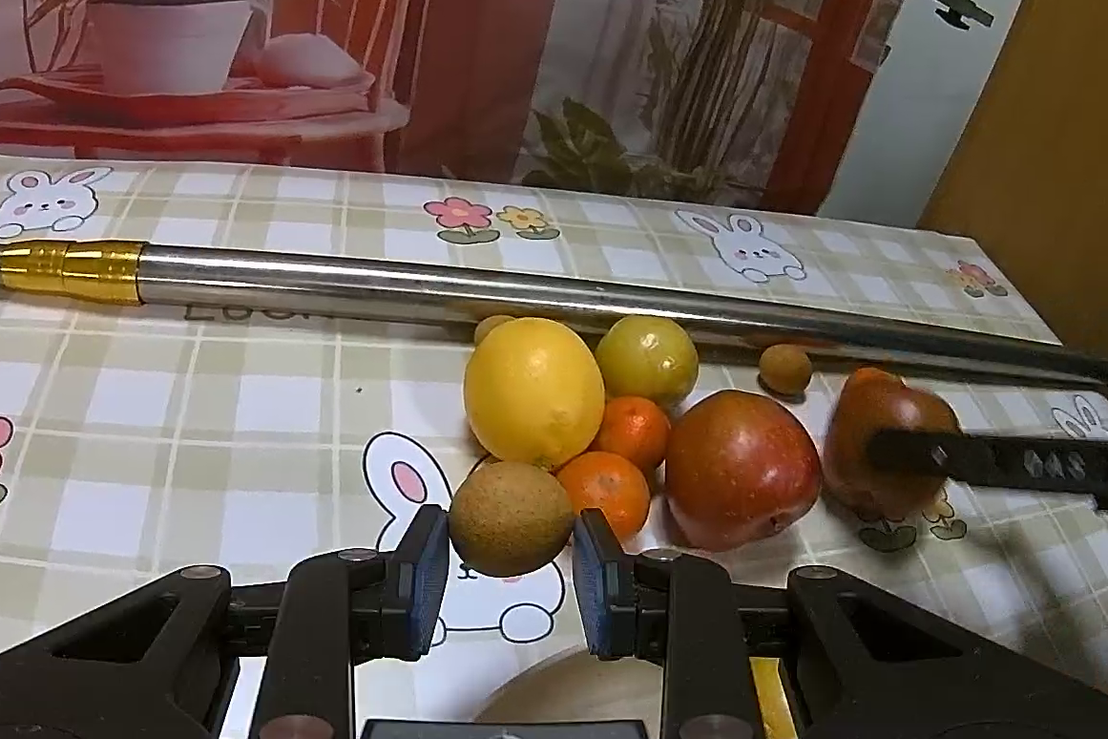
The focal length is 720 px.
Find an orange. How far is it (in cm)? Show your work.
Location: (602, 481)
Endpoints: (566, 464), (647, 515)
Size in pixels = √((647 - 566)² + (515 - 464)²) = 96 px
True size ≈ 3.7 cm
Depth = focal length × true size / size in pixels = 720 × 3.7 / 96 = 27.8 cm
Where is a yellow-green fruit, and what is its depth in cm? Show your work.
Location: (533, 390)
Endpoints: (465, 376), (603, 408)
Size in pixels = √((603 - 465)² + (408 - 376)²) = 142 px
True size ≈ 5.7 cm
Depth = focal length × true size / size in pixels = 720 × 5.7 / 142 = 28.9 cm
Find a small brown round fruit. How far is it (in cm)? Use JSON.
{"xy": [783, 365], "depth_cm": 35.9}
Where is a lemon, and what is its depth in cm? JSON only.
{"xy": [644, 356], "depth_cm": 31.3}
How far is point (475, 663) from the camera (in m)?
0.23
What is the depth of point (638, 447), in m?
0.28
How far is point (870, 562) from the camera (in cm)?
29.2
